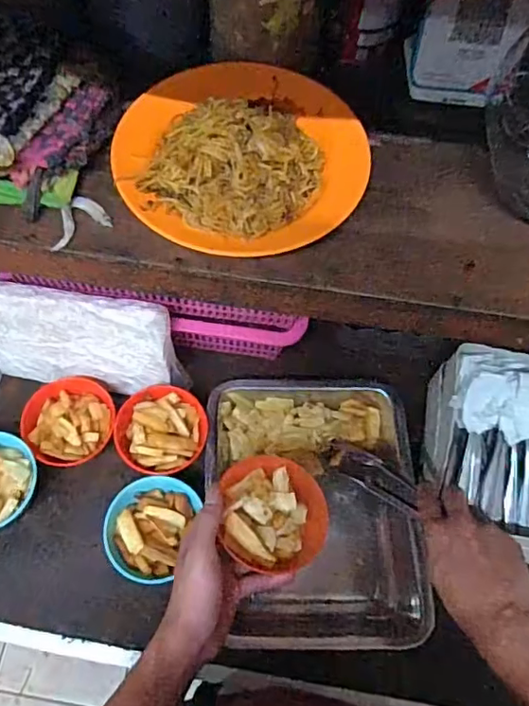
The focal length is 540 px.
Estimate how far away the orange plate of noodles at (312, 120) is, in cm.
45.6
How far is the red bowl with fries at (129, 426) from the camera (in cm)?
67.0
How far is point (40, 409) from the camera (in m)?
0.658
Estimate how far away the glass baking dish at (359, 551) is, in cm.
65.5
